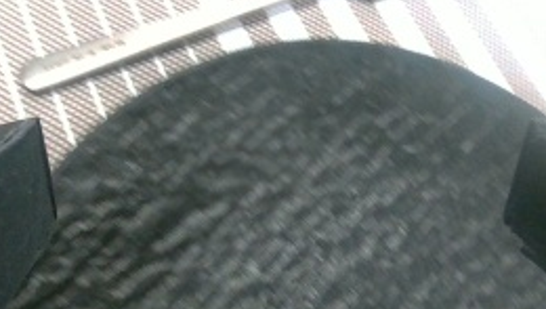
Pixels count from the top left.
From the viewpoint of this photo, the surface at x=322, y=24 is 7.4 in away.
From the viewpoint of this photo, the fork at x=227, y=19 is 7.2 in away.
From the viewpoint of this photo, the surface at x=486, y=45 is 7.7 in away.
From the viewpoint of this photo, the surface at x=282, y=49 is 6.0 in away.
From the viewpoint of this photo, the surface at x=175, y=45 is 6.9 in away.
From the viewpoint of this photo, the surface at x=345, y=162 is 6.0 in away.
